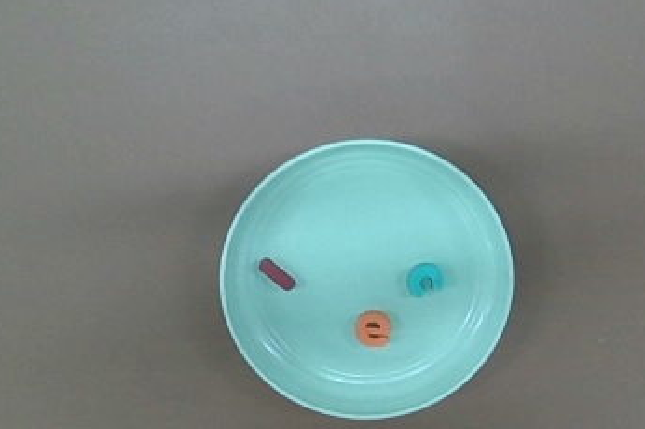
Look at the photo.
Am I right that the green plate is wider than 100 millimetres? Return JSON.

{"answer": true}

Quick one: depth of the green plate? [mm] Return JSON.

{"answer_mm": 498}

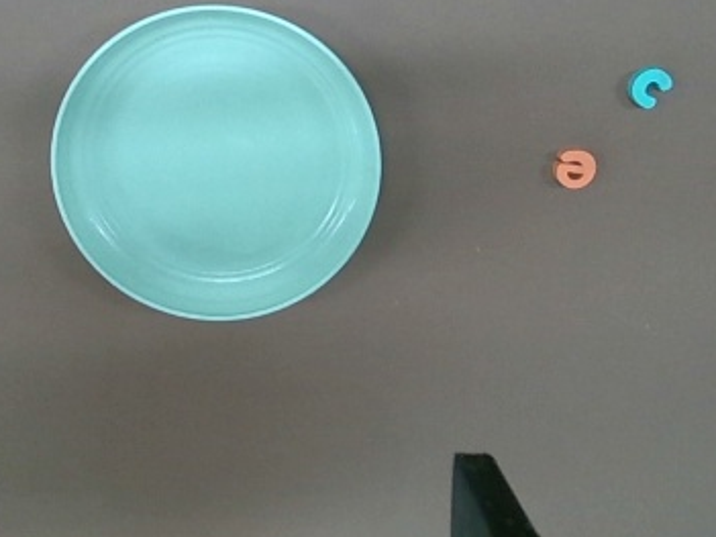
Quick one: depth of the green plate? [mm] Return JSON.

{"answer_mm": 497}

